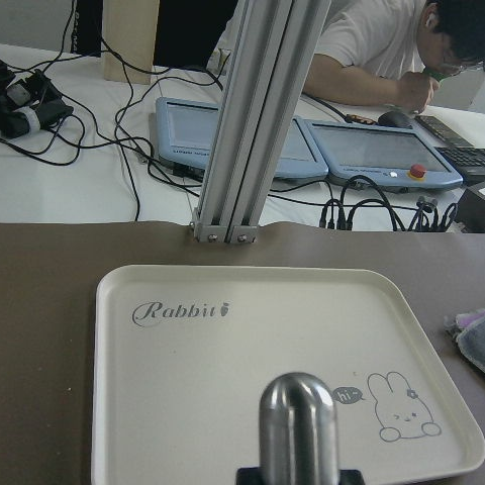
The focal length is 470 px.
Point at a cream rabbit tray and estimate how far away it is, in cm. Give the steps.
Position in the image: (195, 338)
Edges: (95, 375), (448, 375)
Span in pixels = 448 - 95 = 353 px
Real span ≈ 30.7 cm
Distance from the camera = focal length × real span / span in pixels = 470 × 30.7 / 353 = 40.9 cm
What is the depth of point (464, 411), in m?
0.408
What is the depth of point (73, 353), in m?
0.363
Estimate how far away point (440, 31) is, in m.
1.097
